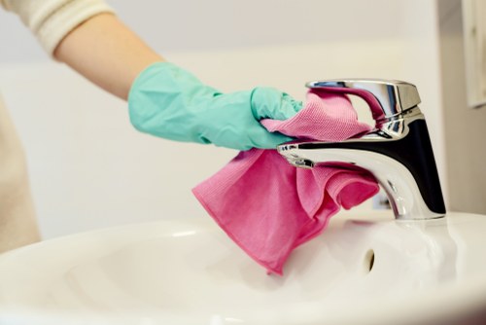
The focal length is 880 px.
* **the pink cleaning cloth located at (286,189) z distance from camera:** 102 cm.
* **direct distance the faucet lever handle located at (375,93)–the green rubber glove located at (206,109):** 21 cm.
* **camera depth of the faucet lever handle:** 94 cm.
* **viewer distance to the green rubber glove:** 103 cm.
